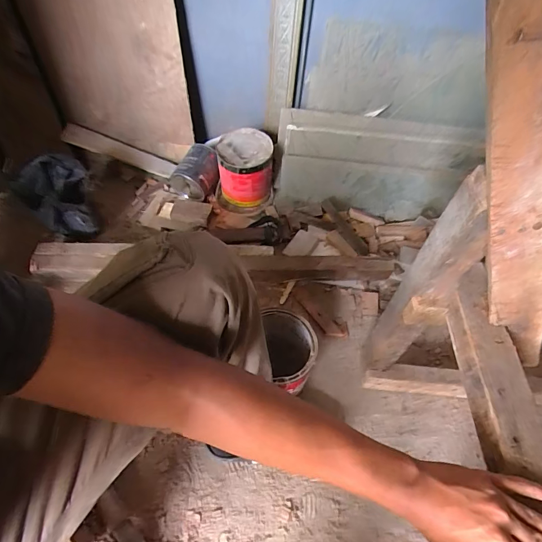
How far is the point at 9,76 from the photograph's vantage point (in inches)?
35.83

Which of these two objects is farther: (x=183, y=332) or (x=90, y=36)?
(x=90, y=36)

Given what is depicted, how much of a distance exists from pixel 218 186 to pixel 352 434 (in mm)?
801

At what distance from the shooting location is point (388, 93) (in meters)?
0.95

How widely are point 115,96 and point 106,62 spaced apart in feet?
0.27

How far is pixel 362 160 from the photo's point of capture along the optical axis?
0.99 metres

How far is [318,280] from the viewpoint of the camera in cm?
90.7

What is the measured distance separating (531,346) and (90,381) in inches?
21.69

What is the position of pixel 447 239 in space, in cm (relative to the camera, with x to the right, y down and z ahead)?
(21.8, -3.9, 45.1)

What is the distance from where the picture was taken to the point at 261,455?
32.5 cm

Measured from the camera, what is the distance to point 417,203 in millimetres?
1017

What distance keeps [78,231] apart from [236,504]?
70.6 cm

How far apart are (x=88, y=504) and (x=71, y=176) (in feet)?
2.29

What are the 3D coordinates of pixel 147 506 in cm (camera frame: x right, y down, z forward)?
(-21.9, 41.7, 64.8)

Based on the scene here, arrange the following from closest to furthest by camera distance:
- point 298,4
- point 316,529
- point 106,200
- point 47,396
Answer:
point 47,396
point 316,529
point 298,4
point 106,200

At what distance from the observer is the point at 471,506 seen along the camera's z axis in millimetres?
336

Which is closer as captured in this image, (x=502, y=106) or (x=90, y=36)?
(x=502, y=106)

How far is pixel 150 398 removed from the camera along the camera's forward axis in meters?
0.27

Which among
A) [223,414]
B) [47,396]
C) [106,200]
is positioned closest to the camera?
[47,396]

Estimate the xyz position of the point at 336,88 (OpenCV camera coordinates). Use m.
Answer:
(0.171, -0.479, 0.962)

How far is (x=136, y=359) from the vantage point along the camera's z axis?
271 millimetres

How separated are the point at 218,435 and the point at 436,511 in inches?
8.72
